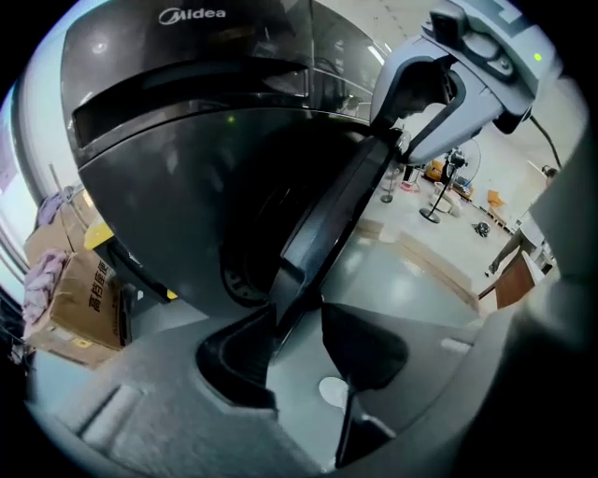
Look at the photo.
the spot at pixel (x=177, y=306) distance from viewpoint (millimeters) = 585
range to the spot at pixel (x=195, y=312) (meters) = 0.585
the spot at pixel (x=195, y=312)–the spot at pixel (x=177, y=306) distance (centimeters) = 13.2
